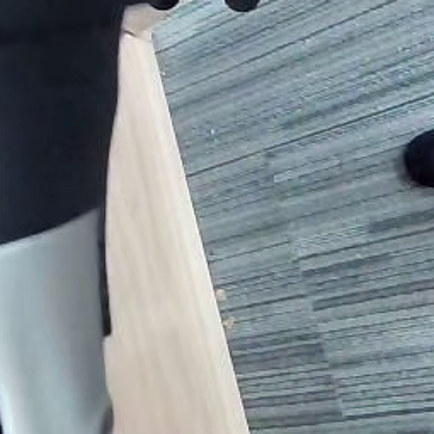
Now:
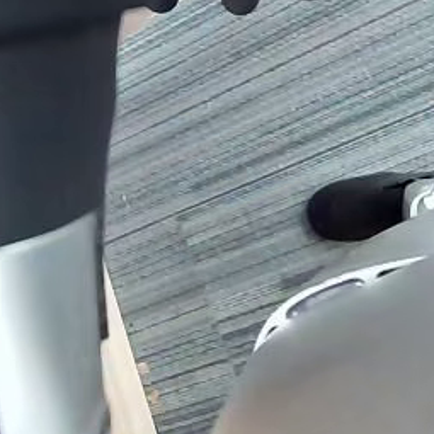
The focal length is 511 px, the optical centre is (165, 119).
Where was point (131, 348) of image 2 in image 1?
[211, 275]
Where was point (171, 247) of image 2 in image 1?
[256, 183]
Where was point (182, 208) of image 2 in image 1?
[271, 145]
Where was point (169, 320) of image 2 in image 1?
[249, 253]
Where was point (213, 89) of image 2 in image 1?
[313, 26]
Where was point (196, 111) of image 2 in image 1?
[293, 48]
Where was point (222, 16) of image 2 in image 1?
out of view
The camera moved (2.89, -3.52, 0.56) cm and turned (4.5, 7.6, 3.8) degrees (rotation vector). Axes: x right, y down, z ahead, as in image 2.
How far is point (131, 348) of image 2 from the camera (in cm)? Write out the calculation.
Same point in image 1: (211, 275)
Lens distortion: small
With the camera's turn undone = (211, 275) rotated by (-4.5, -7.6, -3.8) degrees = (155, 318)
Disparity in y = 318 − 348 = -30 px
Pixels from centre = 318 − 119 = 199 px
Depth = (focal length × move down − pixels from centre × move ahead) ÷ disparity = (511 × (-3.52) − 199 × 0.56) ÷ (-30) = (-1798.72 − 111.44) ÷ (-30) = -1910.16 ÷ (-30) = 63.7 cm
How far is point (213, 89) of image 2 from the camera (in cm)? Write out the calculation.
Same point in image 1: (313, 26)
Lens distortion: small
With the camera's turn undone = (313, 26) rotated by (-4.5, -7.6, -3.8) degrees = (236, 62)
Disparity in y = 62 − 89 = -27 px
Pixels from centre = 62 − 119 = -57 px
Depth = (focal length × move down − pixels from centre × move ahead) ÷ disparity = (511 × (-3.52) − (-57) × 0.56) ÷ (-27) = (-1798.72 − (-31.92)) ÷ (-27) = -1766.8 ÷ (-27) = 65.4 cm
